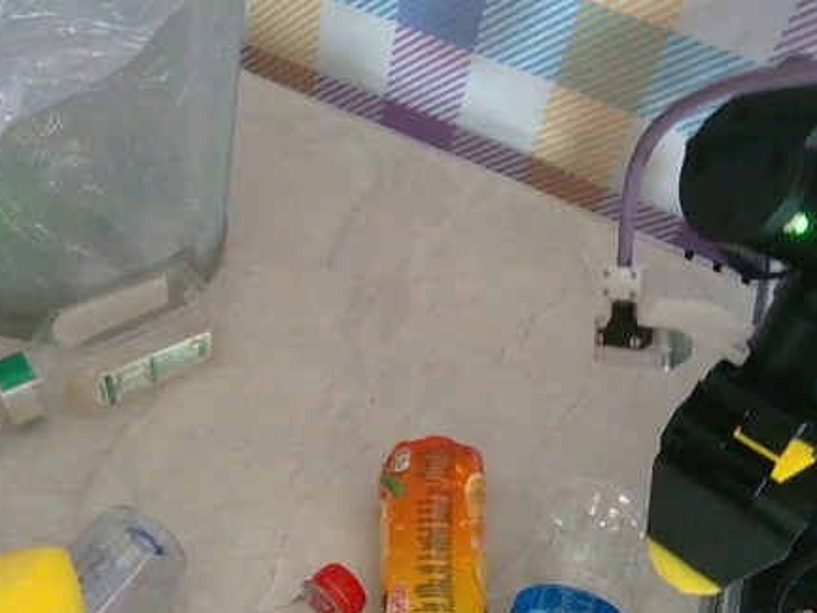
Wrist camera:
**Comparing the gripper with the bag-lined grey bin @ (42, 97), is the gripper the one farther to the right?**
yes

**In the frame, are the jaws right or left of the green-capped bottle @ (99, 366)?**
right

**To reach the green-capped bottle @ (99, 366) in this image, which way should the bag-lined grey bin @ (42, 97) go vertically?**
down

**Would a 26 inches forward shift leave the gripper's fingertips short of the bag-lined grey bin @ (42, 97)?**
no

